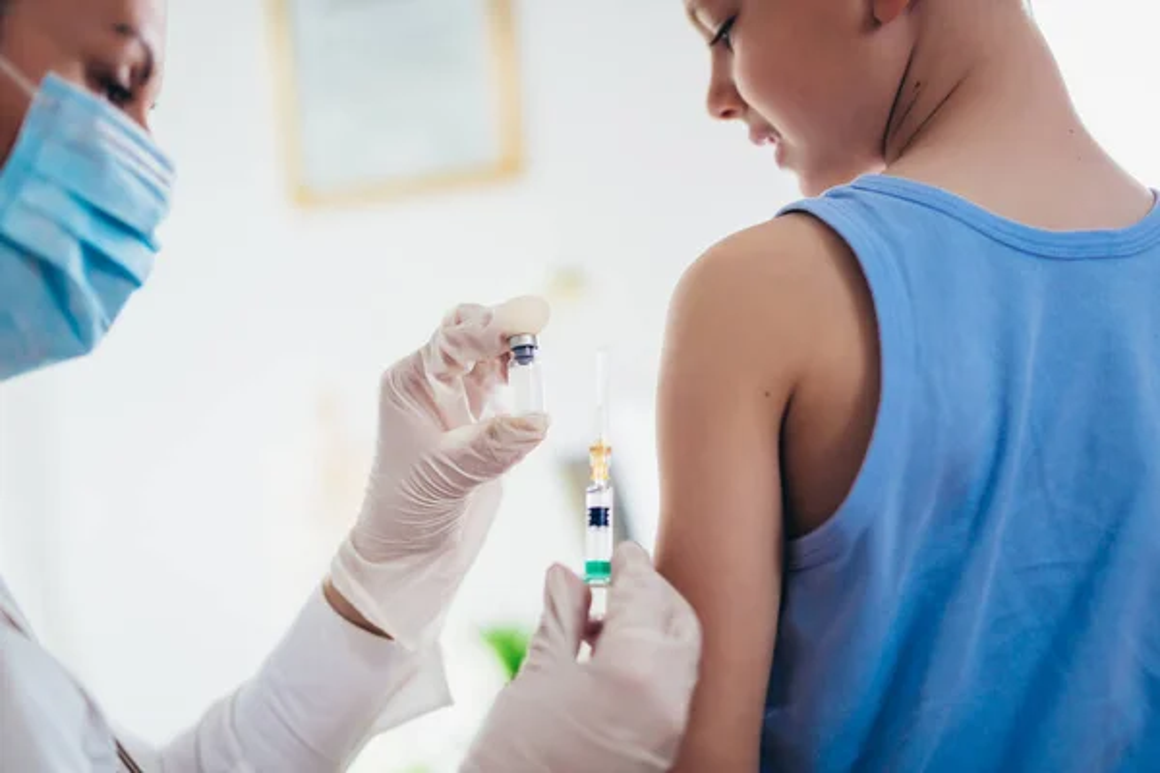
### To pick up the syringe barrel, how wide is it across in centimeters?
Approximately 1.1 cm

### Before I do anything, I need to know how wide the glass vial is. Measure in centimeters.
Approximately 1.6 cm

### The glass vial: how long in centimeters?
Approximately 3.8 cm

